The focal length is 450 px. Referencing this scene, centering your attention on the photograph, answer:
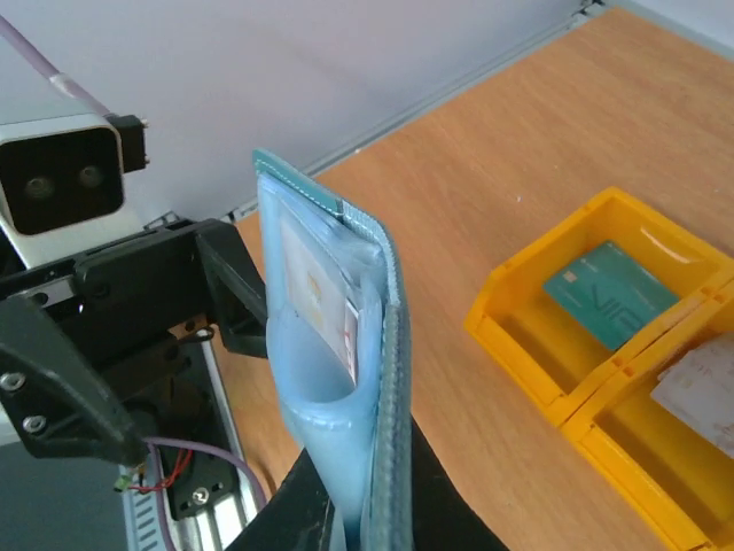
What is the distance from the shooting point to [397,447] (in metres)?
0.058

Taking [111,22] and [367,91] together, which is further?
[367,91]

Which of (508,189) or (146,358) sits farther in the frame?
(508,189)

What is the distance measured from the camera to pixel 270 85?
0.584m

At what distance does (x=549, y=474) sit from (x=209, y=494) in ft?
1.013

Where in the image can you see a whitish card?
(312,288)

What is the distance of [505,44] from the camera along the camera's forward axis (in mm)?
695

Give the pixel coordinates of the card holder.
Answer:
(334, 346)

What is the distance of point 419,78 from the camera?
673 mm

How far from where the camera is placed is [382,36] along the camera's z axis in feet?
1.972

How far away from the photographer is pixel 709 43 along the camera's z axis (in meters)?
0.557

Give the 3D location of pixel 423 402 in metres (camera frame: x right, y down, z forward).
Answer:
(0.057, 0.123, 0.426)

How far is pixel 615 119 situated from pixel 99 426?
23.35 inches

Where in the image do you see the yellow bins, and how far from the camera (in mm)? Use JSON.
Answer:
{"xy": [539, 346], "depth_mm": 418}

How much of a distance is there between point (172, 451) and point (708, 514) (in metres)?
0.460

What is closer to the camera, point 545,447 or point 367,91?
point 545,447

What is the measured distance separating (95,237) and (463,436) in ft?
1.089

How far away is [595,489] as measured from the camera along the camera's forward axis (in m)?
0.353

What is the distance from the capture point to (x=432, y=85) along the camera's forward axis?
2.271ft

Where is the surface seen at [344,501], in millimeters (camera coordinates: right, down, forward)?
(-3, 32, 63)
